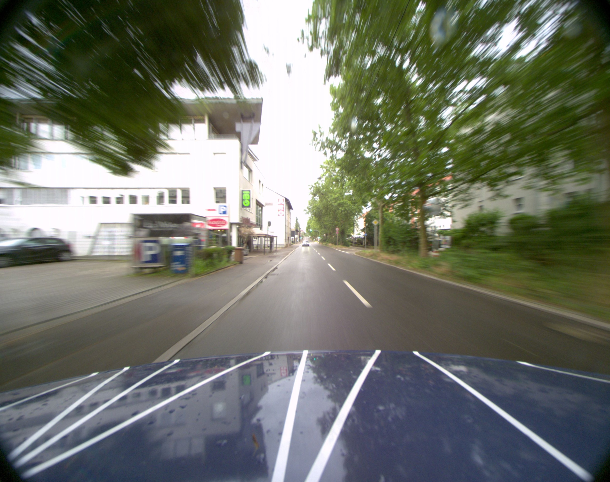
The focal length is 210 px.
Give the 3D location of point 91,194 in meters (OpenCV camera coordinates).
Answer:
(-21.85, -4.98, 21.80)

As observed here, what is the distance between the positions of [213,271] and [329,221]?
39056mm

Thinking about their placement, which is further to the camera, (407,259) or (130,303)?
(407,259)

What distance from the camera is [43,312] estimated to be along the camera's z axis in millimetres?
4795

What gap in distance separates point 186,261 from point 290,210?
4484cm

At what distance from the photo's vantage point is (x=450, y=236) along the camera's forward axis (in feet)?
63.1

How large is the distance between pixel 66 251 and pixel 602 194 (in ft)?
72.6

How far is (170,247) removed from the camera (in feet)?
28.9

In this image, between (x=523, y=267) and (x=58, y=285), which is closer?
(x=523, y=267)

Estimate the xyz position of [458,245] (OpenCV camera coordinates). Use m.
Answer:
(12.48, 0.21, 17.59)

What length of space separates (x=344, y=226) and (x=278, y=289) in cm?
3187

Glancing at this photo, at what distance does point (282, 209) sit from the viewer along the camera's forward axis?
44.4m

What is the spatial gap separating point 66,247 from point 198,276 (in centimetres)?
1036

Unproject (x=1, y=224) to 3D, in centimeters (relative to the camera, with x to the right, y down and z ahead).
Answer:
(-2849, -174, 2000)

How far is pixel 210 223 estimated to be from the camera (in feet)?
44.9

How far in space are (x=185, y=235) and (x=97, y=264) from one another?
325 inches

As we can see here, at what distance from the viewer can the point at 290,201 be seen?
1845 inches

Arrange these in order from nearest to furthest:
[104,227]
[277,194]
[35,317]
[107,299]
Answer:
1. [35,317]
2. [107,299]
3. [104,227]
4. [277,194]

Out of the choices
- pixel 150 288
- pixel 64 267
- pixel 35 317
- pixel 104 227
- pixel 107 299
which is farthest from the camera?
pixel 104 227

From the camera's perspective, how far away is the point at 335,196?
33.4 meters

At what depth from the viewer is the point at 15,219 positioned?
19977 millimetres

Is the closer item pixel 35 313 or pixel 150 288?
pixel 35 313

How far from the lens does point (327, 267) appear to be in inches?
503
